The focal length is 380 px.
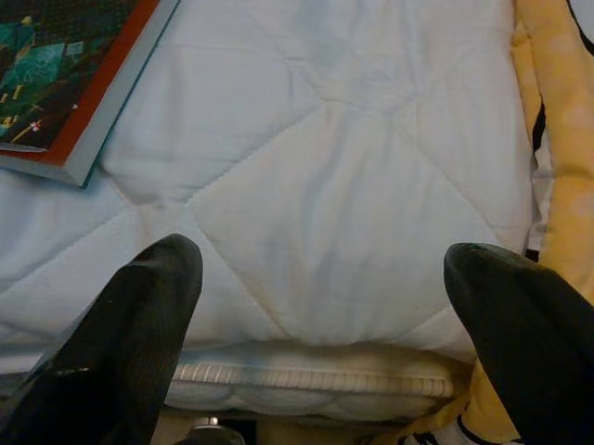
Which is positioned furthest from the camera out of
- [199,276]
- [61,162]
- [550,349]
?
[61,162]

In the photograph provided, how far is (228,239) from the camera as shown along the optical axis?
6.39 inches

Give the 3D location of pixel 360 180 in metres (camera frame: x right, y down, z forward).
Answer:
(0.029, -0.019, 0.170)

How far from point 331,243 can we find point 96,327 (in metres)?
0.12

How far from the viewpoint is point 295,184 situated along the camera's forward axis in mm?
168

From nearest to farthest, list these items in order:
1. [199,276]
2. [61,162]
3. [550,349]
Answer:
[550,349]
[199,276]
[61,162]

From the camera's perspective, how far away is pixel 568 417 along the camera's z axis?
2.43 inches

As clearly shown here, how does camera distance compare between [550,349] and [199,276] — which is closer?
[550,349]

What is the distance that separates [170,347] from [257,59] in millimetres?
152

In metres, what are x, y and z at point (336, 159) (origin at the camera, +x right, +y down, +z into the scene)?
(0.018, -0.028, 0.171)

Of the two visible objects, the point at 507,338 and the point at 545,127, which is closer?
the point at 507,338

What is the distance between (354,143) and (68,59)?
0.14m

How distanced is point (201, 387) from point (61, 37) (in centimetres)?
19.9

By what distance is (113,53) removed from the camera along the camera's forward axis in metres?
0.18

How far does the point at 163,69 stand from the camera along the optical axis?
0.18 m

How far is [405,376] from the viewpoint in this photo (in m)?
0.21

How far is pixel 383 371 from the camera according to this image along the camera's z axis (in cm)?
21.1

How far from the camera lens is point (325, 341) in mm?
176

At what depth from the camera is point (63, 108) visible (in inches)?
6.37

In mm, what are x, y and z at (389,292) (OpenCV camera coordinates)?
(41, 32, 169)

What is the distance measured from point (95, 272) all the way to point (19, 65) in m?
0.10

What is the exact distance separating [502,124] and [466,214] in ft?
0.16
